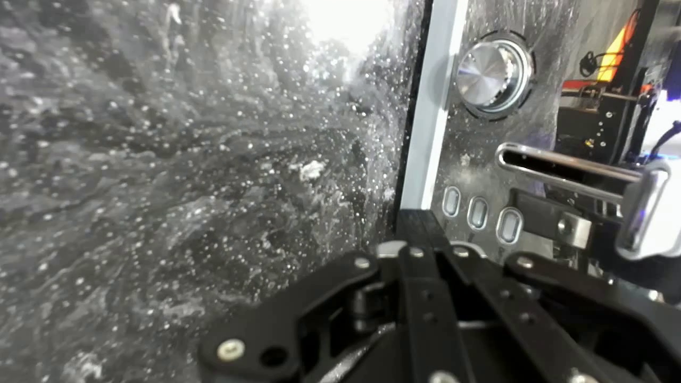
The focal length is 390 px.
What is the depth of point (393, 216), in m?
0.25
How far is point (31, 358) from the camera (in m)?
0.16
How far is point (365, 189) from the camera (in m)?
0.23
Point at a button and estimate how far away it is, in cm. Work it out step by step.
Location: (479, 209)
Edge pixels: (476, 230), (479, 197)
Size in the image = sqrt((479 - 476)^2 + (230 - 197)^2) = 33 px
True size: about 1.6 cm
Distance = focal length * true size / size in the image = 390 * 1.6 / 33 = 18.9 cm
